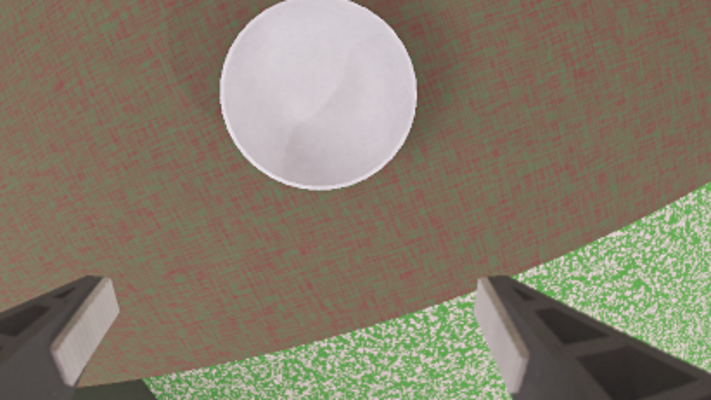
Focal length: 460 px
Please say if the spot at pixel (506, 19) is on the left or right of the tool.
right

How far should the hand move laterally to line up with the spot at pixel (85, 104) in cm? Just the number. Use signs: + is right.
-21.4

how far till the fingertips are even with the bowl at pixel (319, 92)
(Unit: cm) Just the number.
27.0

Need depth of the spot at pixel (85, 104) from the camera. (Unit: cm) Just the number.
37.7

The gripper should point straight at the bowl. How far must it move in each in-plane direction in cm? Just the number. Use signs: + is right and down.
[+0.2, -0.5]

